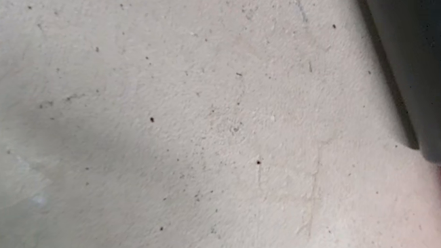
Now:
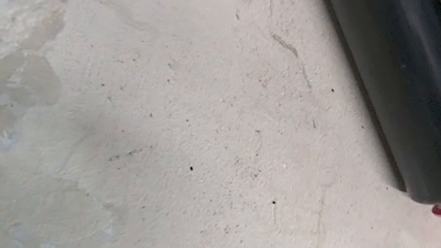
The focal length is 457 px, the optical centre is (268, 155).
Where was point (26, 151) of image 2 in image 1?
out of view
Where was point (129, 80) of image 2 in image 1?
[66, 2]
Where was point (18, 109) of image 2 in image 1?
out of view
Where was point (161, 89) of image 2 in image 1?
[110, 16]
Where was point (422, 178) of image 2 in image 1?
[440, 134]
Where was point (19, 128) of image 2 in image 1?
out of view
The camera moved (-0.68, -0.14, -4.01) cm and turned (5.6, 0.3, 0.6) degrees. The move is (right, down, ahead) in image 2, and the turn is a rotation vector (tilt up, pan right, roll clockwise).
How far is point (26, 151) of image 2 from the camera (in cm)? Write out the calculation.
In image 1: out of view, so can't triangulate
Estimated depth ≈ 15.6 cm
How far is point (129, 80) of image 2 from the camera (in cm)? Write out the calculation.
In image 1: (66, 2)
Lens distortion: small, but non-square pixels can throw off triangulation
Estimated depth ≈ 18.3 cm
